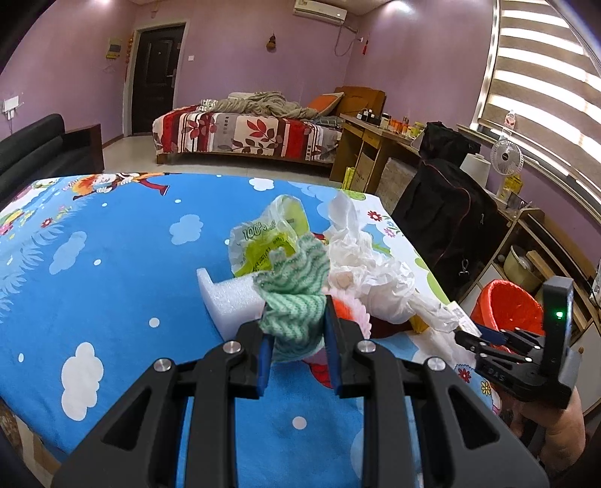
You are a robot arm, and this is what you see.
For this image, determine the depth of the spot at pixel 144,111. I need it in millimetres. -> 2763 millimetres
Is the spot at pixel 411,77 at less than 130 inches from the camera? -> yes
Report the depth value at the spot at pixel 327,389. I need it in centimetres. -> 18.7 centimetres
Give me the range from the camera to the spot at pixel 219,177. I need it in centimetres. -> 50.4 centimetres
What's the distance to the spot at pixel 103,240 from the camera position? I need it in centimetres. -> 26.8 centimetres
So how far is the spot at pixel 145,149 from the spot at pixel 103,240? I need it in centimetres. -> 299.2 centimetres
